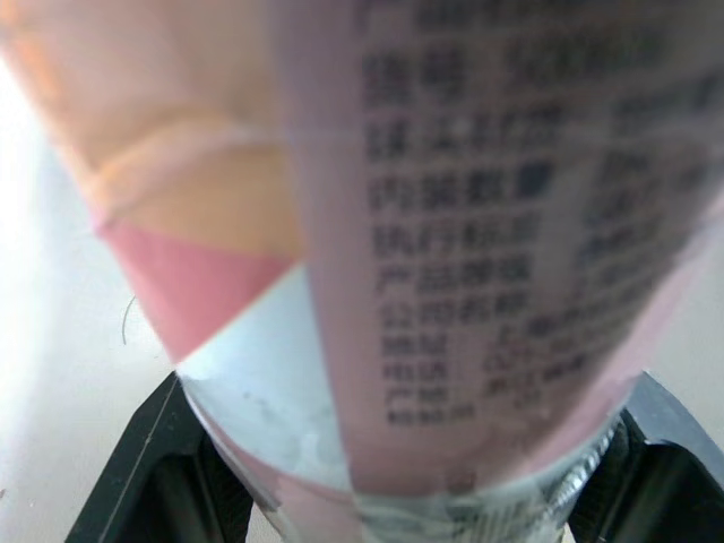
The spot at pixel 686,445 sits 6.1 cm from the camera.
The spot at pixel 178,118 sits 4.8 cm from the camera.
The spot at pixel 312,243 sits 4.6 cm from the camera.
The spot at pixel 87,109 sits 5.5 cm from the camera.
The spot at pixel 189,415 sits 6.6 cm from the camera.
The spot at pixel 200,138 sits 4.7 cm from the camera.
